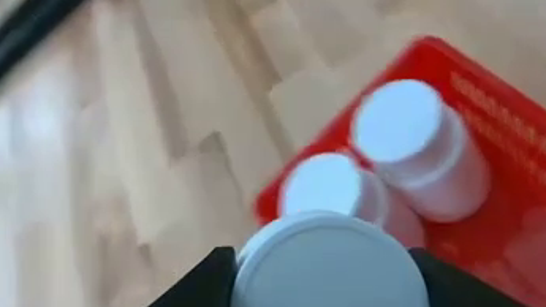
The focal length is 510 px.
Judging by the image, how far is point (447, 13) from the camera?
0.967 feet

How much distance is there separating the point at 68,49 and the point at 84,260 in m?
0.247

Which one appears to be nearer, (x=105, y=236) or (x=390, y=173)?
(x=390, y=173)

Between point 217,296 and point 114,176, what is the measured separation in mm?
341

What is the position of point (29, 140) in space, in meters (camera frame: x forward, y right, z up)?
(0.501, -0.238, 0.013)

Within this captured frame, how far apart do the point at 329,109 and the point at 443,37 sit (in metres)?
0.076

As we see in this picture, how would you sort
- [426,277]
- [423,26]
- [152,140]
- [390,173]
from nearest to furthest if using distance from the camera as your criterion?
[426,277], [390,173], [423,26], [152,140]

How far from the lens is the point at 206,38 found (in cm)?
40.9

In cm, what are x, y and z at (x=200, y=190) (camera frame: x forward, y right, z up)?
(34.4, -4.9, -2.5)

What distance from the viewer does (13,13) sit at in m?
0.591

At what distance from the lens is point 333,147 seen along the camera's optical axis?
23.6 cm

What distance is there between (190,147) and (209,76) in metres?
0.058

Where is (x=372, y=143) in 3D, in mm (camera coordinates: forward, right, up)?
(202, 39, 4)

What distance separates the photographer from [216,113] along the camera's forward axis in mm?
366

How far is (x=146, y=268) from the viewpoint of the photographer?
0.343 m

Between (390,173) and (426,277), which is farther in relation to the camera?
(390,173)

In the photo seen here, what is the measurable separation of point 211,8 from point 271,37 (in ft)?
0.267

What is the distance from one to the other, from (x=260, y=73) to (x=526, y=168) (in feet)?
0.626

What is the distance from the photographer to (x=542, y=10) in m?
0.264

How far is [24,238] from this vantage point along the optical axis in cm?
43.6

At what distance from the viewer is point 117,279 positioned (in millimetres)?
355

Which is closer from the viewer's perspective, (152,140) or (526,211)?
(526,211)

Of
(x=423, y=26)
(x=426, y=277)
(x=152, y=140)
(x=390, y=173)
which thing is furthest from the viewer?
(x=152, y=140)
